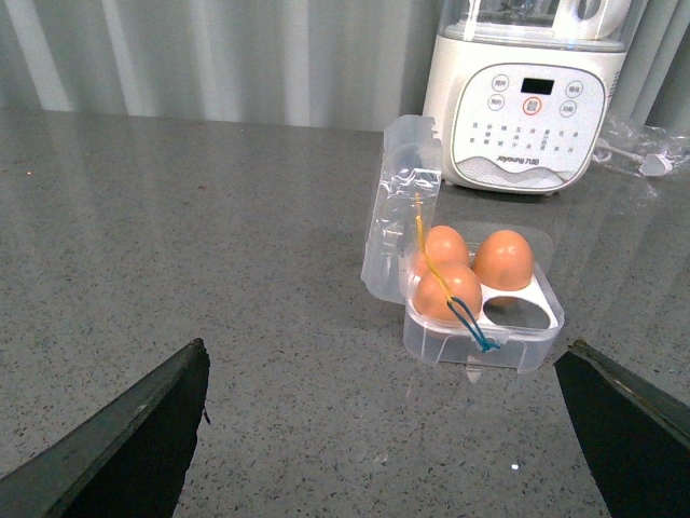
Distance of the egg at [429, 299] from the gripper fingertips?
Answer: 179 millimeters
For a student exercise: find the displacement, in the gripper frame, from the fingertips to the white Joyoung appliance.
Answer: right by 180 millimeters, up by 23 millimeters and forward by 407 millimeters
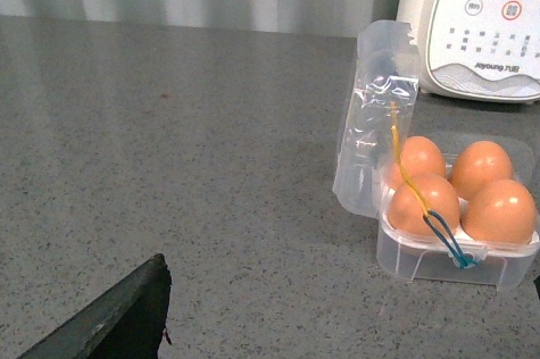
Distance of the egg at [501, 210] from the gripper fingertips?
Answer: 195 millimeters
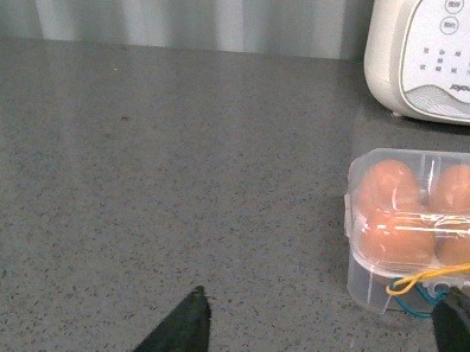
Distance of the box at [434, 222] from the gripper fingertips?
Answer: 192 millimeters
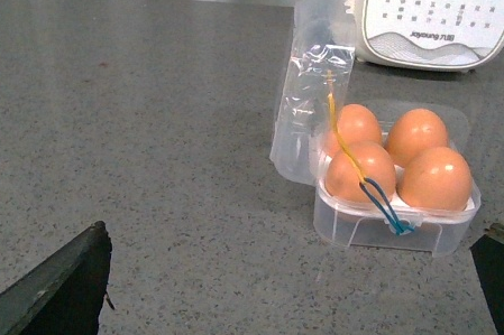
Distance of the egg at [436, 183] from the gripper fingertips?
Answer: 194 millimeters
